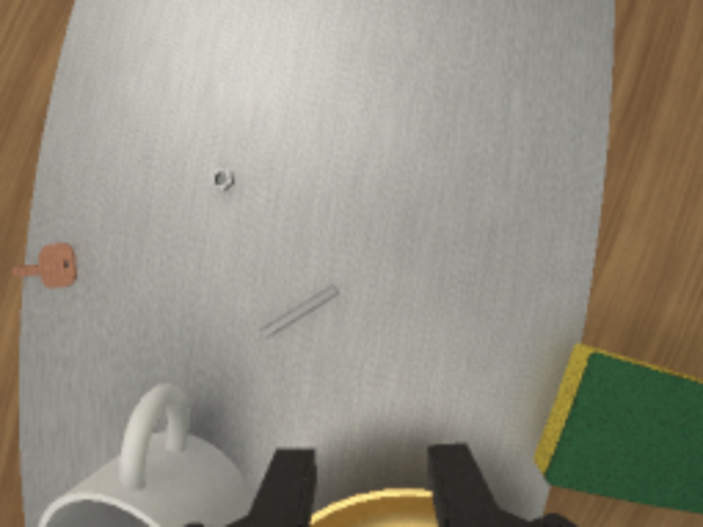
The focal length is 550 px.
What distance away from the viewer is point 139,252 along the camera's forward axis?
0.837 ft

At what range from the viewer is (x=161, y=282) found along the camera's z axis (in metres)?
0.254

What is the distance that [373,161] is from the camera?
0.244 metres

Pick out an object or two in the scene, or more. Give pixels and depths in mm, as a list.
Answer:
- sponge (640,431): 207 mm
- mug (164,500): 191 mm
- key (53,266): 257 mm

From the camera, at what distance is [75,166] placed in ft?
0.846

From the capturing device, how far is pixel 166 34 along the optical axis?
0.252 m

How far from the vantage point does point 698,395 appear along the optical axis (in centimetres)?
20.4

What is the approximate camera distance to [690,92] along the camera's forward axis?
0.230 metres

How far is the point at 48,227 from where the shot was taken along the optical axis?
0.854 ft
